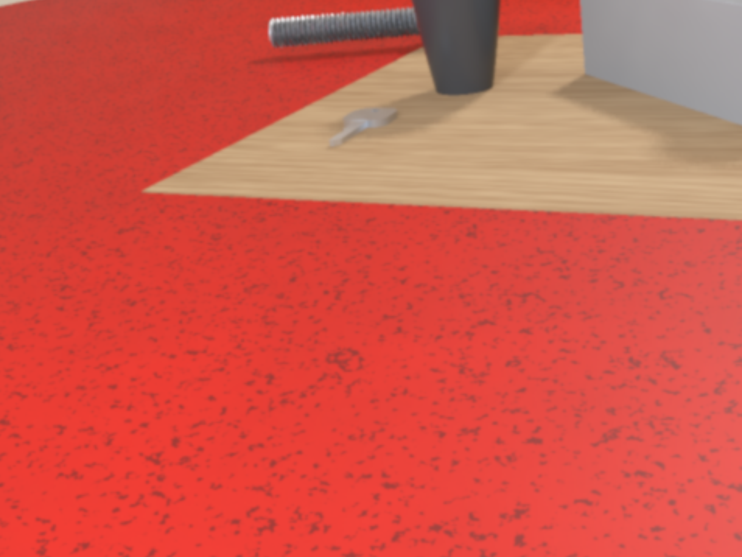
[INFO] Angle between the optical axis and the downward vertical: 69 degrees
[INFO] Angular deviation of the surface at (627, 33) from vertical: 0 degrees
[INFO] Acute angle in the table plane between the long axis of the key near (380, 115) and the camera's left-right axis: 67 degrees
